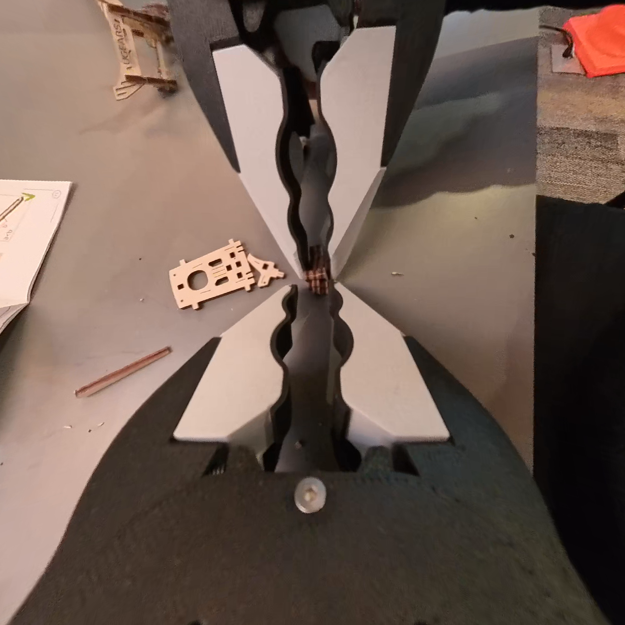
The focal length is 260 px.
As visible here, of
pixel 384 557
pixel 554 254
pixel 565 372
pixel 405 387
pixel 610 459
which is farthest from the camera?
pixel 554 254

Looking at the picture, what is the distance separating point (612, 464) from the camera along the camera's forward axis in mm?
118

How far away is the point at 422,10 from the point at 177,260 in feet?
0.525

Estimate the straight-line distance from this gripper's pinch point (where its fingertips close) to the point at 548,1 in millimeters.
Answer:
233

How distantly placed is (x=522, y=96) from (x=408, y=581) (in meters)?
0.279

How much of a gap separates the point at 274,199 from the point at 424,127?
139 mm

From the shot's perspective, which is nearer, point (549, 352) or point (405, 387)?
point (405, 387)

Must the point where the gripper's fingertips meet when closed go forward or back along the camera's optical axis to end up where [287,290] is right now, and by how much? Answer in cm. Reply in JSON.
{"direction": "back", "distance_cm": 3.0}

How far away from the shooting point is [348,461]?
135mm

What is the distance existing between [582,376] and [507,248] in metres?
0.079

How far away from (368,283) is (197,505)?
5.29 inches

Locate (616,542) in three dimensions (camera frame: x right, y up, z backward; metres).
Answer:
(0.123, -0.093, -0.106)

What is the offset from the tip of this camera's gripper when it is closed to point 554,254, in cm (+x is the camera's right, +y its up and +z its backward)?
(15.0, 2.0, -1.0)

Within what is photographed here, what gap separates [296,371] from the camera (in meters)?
0.147

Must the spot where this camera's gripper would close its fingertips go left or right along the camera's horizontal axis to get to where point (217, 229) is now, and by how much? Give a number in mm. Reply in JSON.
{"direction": "left", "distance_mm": 63}

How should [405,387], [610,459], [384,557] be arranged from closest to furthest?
1. [384,557]
2. [405,387]
3. [610,459]

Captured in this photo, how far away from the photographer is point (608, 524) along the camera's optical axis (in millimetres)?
110

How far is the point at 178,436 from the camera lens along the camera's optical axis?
0.207 feet

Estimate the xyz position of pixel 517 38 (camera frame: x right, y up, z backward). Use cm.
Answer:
(15.7, 20.9, -20.0)

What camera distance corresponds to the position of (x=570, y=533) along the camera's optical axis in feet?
0.385

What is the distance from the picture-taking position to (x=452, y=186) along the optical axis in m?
0.172

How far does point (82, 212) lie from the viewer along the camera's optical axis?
18.0cm

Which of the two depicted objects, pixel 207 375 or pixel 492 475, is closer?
pixel 492 475

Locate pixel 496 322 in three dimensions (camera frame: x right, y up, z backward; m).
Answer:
(0.104, -0.006, -0.148)

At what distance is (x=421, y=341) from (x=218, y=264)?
131 millimetres

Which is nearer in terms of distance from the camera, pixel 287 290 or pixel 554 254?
pixel 287 290

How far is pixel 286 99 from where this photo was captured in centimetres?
9.9
